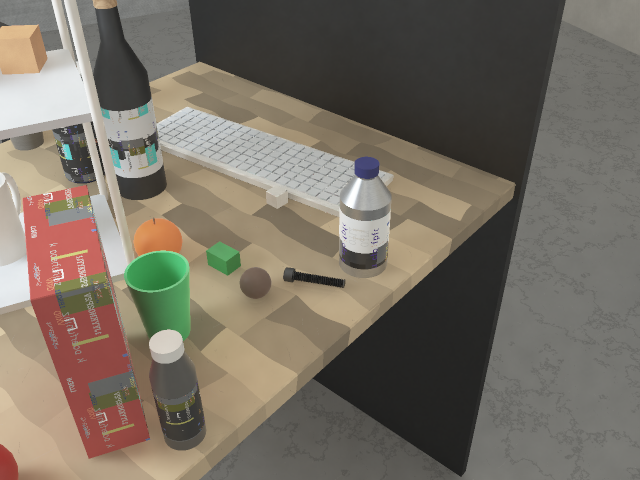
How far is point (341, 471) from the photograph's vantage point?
5.092 ft

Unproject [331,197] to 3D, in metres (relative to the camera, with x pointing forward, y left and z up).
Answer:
(1.002, -0.017, 0.063)

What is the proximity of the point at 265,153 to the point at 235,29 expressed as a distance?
35.4cm

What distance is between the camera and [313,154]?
110.1cm

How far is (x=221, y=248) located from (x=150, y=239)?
0.303 feet

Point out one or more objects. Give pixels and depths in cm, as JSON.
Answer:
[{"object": "block", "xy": [21, 49], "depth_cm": 80.6}]

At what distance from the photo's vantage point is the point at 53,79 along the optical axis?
0.810 meters

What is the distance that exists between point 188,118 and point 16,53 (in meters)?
0.416

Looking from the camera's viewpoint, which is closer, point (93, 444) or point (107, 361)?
point (107, 361)

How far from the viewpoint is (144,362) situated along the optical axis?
77.1cm

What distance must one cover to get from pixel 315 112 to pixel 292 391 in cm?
64.0

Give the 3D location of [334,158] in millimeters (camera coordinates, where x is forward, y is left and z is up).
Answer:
(1090, -23, 132)

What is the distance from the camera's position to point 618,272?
2.096m

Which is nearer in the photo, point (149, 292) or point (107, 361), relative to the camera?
point (107, 361)

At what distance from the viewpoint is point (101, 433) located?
0.656 metres

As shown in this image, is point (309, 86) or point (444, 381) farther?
point (444, 381)

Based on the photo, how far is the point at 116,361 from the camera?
2.000ft

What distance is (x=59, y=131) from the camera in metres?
1.010
